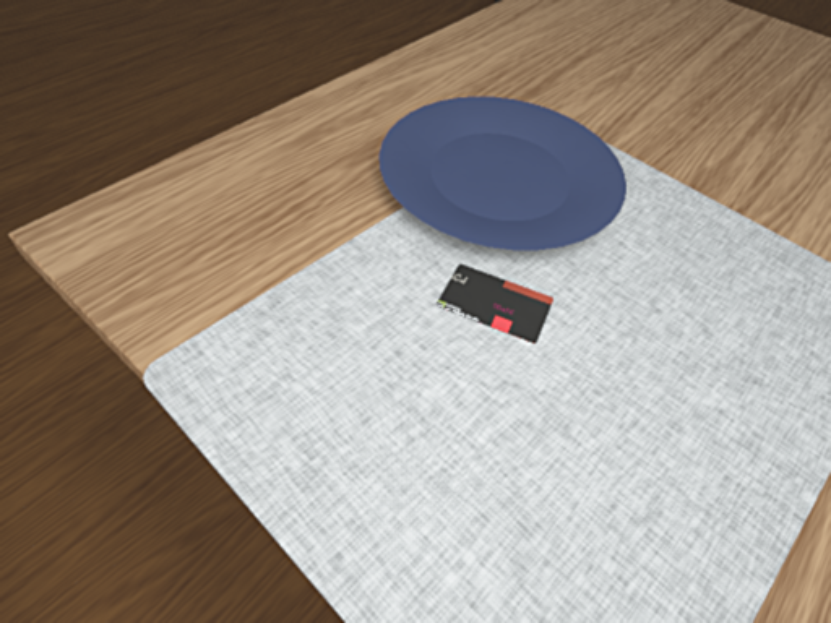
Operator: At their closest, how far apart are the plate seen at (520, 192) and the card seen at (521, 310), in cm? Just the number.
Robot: 2.0
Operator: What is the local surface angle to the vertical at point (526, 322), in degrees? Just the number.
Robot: 90
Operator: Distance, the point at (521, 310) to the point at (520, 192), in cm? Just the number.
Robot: 14.8
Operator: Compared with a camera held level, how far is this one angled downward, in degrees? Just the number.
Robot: 51
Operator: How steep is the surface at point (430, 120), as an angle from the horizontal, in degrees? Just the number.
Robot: 13
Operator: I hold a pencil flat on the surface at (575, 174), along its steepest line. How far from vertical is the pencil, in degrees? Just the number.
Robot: 73
